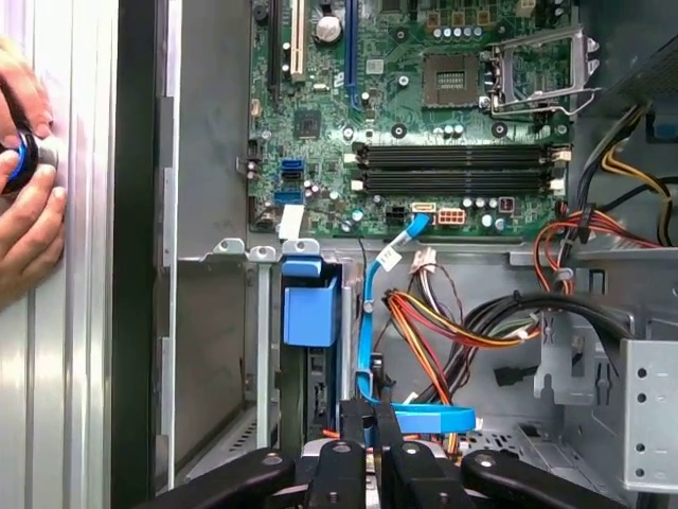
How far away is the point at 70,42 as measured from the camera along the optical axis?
386mm

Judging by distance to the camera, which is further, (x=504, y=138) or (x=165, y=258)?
(x=504, y=138)

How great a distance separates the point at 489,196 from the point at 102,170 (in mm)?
341

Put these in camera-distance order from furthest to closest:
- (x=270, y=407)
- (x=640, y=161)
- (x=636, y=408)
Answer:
1. (x=640, y=161)
2. (x=270, y=407)
3. (x=636, y=408)

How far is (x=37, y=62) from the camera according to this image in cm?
38.7

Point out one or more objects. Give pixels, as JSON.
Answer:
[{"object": "light blue flat cable", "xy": [368, 319]}]

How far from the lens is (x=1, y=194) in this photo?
1.148 ft

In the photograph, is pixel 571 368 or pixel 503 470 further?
pixel 571 368

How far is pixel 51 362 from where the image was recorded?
388 mm

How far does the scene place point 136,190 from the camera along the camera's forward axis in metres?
0.19

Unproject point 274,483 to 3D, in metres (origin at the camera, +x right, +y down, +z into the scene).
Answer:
(-0.015, 0.053, 0.098)

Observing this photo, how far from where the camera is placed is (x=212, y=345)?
0.29 m

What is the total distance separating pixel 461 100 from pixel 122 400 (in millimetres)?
299

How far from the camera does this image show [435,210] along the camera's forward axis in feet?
1.06

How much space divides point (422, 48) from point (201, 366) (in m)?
0.29

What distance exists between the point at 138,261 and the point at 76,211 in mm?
256

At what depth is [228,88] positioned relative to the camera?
1.015 feet

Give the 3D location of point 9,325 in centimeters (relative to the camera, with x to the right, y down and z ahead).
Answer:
(-31.4, 6.2, 39.4)
